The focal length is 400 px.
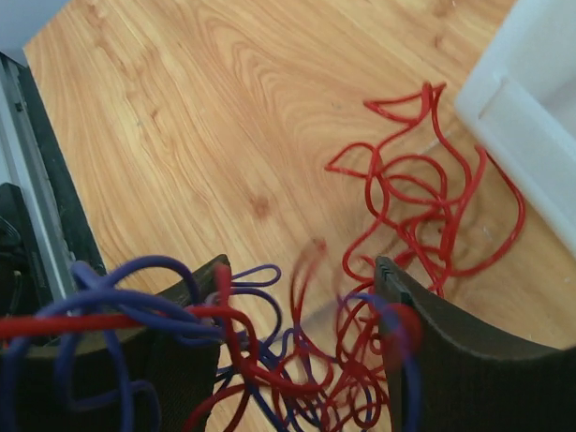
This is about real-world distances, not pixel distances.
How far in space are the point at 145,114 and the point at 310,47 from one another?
0.458ft

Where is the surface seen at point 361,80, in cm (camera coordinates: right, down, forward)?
(4.5, -8.3, 24.2)

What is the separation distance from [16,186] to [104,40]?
15.0cm

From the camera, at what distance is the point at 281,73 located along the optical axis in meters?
0.27

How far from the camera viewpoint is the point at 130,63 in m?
0.35

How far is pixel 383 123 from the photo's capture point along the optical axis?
226mm

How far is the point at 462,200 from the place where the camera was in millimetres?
192

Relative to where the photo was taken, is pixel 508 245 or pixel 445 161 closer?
pixel 508 245

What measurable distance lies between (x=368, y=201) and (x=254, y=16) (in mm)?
179

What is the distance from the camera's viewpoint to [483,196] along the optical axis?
0.622 ft

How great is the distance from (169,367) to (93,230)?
0.24 m

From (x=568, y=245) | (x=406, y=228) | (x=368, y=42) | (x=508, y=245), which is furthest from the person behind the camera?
(x=368, y=42)

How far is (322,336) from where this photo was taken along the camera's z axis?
0.20 metres

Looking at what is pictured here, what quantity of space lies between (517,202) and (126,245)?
0.798ft

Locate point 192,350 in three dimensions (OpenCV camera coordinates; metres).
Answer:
(-0.024, 0.034, 0.104)

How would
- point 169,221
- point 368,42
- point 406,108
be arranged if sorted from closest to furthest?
point 406,108 → point 368,42 → point 169,221

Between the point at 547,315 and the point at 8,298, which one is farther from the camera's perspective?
the point at 8,298

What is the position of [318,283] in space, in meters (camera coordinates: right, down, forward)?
(0.017, 0.036, 0.214)

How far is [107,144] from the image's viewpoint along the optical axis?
0.33 meters

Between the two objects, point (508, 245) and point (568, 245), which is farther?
point (508, 245)

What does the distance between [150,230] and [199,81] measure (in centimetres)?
11.6

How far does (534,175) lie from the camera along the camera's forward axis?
0.494ft

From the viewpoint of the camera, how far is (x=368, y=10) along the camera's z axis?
0.26 metres
